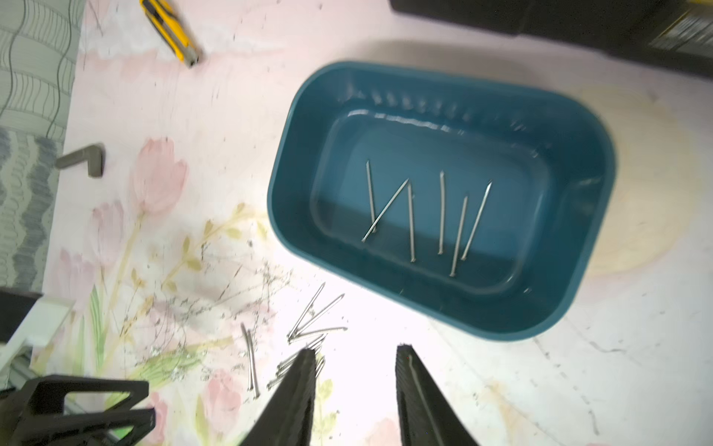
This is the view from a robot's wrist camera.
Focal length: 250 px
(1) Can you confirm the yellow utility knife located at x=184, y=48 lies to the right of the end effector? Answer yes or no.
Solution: No
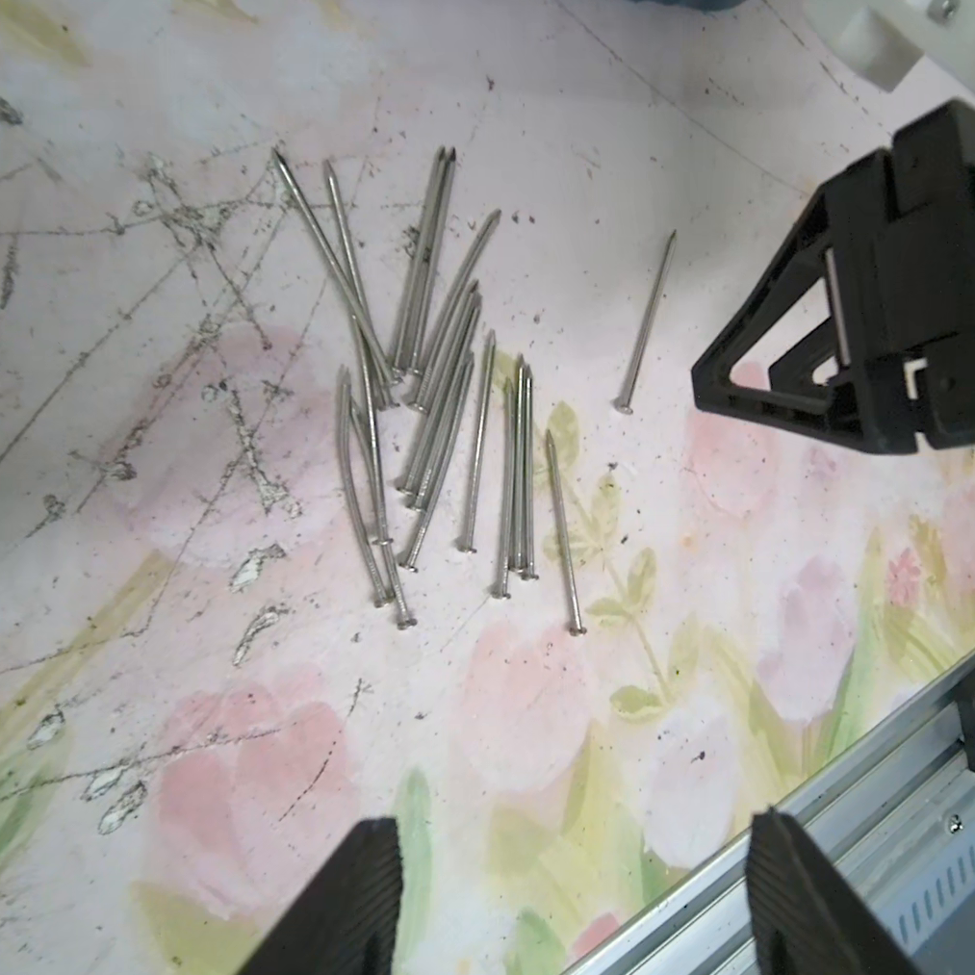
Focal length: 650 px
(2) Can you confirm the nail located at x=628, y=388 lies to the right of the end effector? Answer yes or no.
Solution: Yes
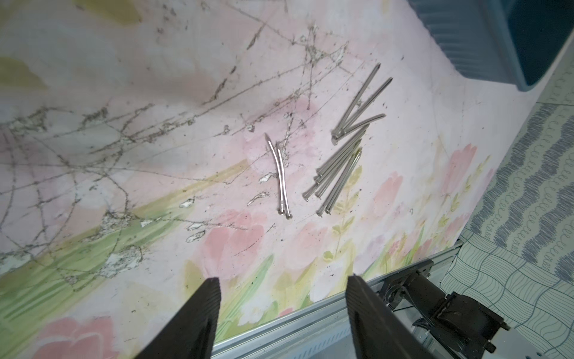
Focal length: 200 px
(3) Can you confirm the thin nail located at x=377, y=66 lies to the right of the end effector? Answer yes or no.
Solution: Yes
